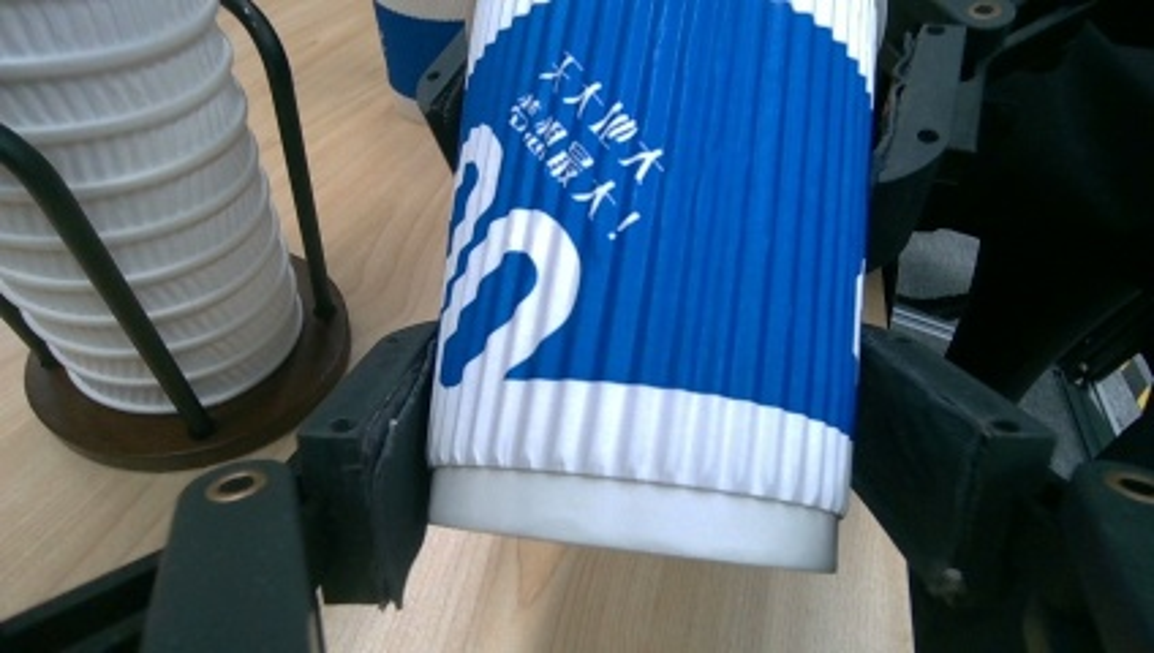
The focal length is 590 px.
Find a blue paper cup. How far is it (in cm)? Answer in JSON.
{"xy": [646, 387], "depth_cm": 6.3}
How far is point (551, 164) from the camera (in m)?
0.068
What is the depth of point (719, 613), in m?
0.195
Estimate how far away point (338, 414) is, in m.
0.070
